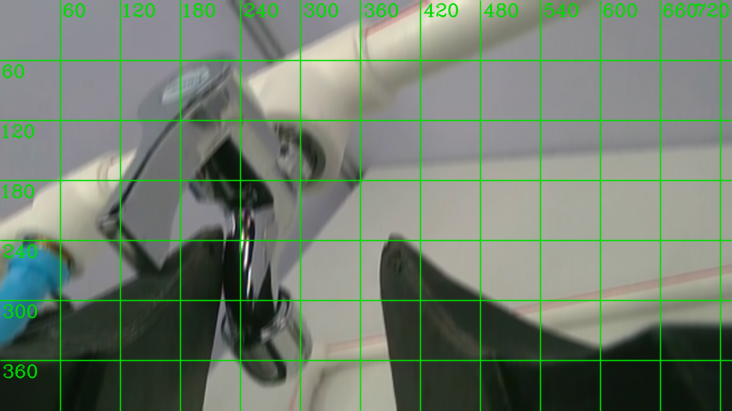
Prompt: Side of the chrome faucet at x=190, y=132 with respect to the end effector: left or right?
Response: Left

